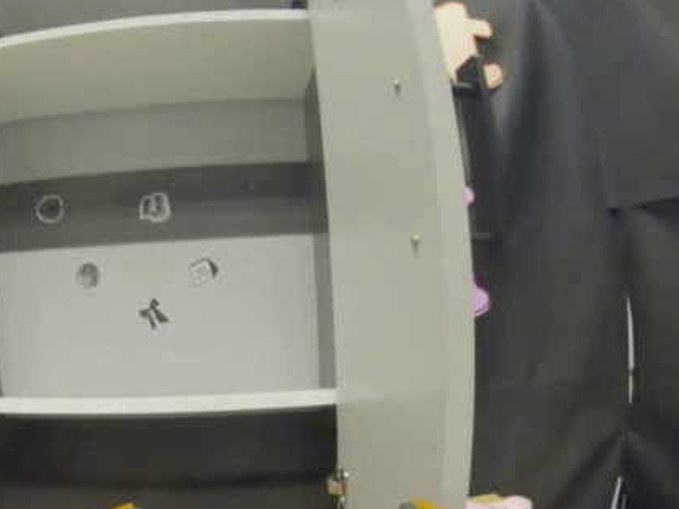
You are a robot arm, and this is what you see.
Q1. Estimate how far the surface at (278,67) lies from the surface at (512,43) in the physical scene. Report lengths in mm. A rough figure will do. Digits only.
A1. 798

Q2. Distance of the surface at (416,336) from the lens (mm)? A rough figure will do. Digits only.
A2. 272

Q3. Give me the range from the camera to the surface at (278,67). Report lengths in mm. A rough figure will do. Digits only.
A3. 660

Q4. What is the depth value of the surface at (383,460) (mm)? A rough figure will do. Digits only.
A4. 318

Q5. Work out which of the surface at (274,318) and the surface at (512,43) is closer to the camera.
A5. surface at (274,318)

